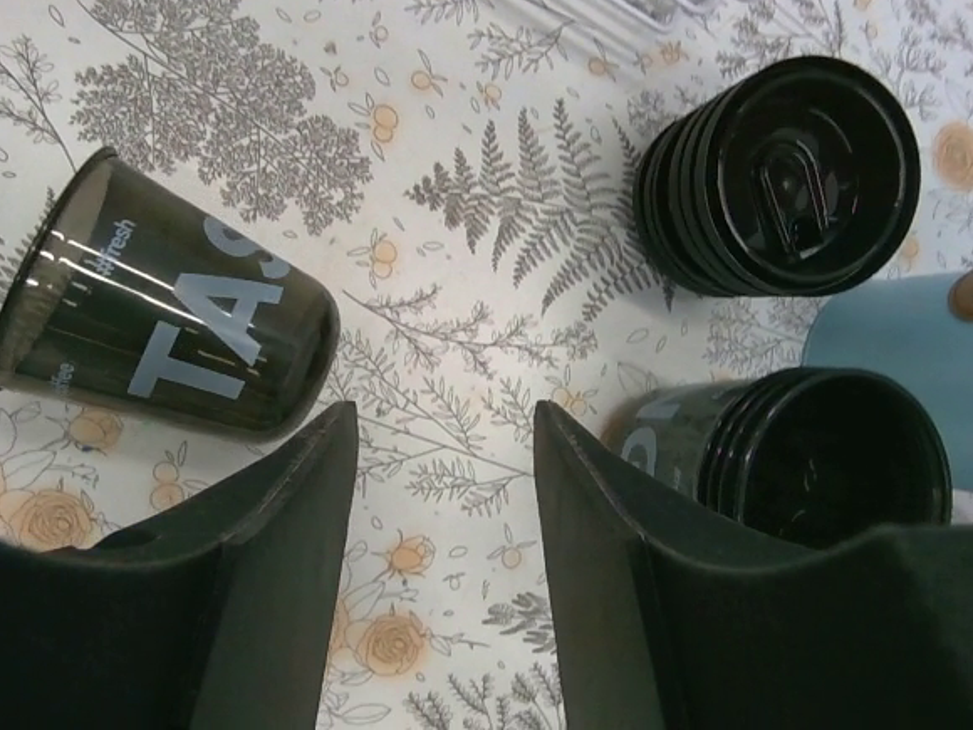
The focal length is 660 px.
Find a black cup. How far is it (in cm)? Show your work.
Position in the image: (779, 192)
Edge pixels: (777, 62), (777, 294)
Apparent span = 294 - 62 = 232 px
Actual span ~ 8.6 cm
Distance from the camera = focal length * actual span / apparent span = 660 * 8.6 / 232 = 24.5 cm
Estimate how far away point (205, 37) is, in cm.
27.3
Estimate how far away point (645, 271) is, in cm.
32.2
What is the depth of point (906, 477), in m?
0.234
